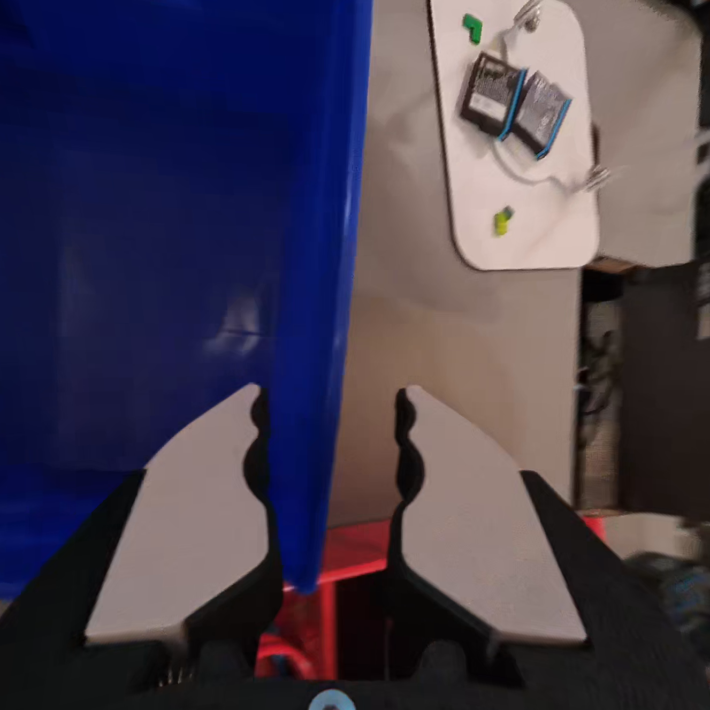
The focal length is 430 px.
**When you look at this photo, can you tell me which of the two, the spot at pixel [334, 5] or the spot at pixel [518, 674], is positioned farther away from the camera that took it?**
the spot at pixel [334, 5]

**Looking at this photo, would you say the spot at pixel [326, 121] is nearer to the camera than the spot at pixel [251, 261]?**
yes

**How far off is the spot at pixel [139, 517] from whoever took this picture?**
approximately 7.6 centimeters

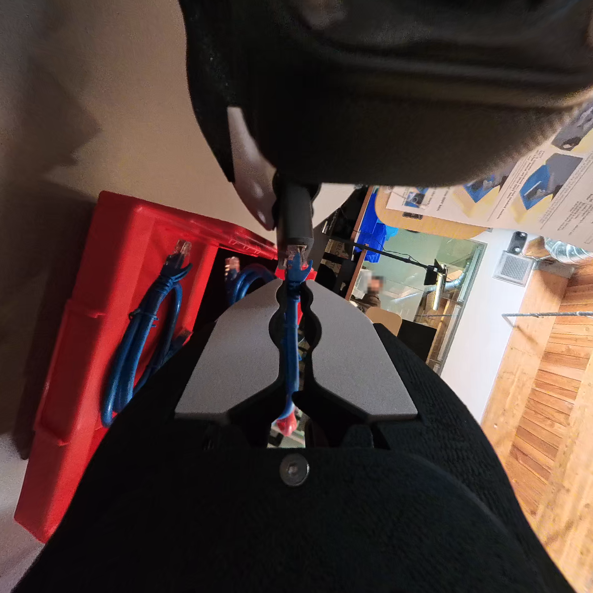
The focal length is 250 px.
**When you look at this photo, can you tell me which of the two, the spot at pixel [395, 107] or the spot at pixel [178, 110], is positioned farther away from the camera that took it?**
the spot at pixel [178, 110]

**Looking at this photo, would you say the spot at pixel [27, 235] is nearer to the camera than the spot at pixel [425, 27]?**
no

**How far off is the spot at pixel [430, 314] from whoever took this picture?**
approximately 405.8 centimeters

